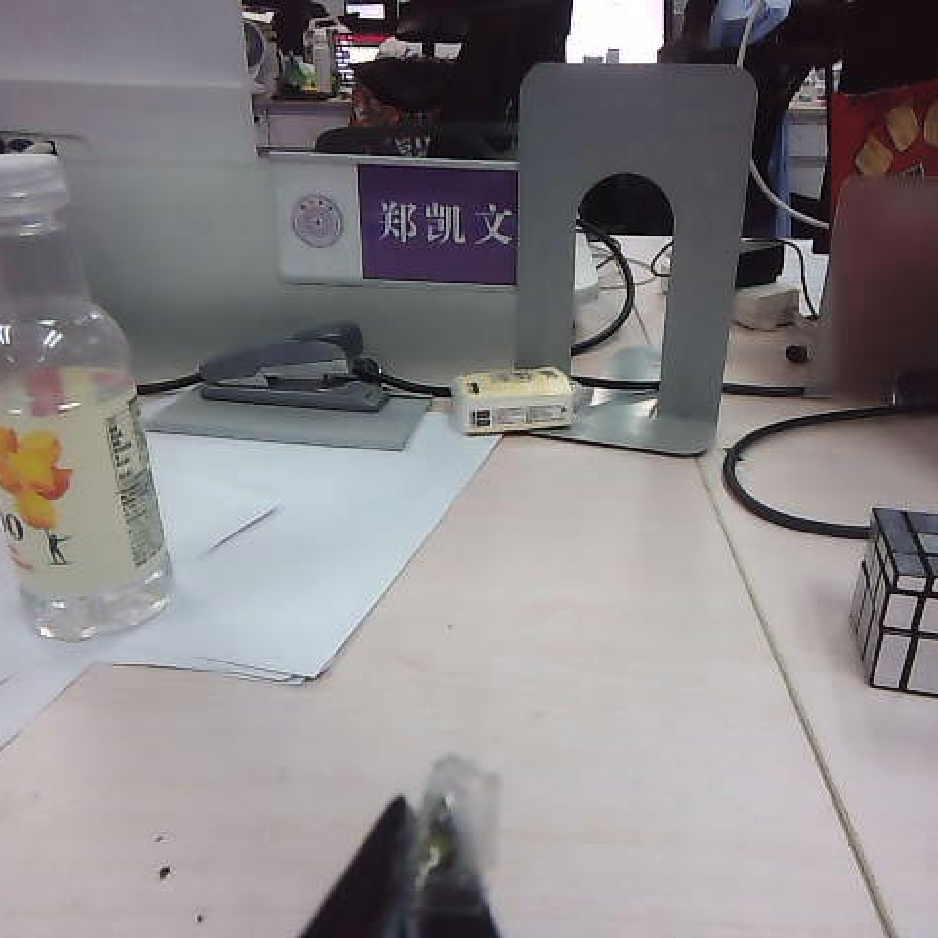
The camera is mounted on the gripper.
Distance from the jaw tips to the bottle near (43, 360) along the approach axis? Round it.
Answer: 25 centimeters
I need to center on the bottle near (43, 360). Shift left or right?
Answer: left
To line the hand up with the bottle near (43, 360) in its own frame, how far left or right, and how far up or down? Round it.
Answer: left by 17 centimeters and down by 7 centimeters
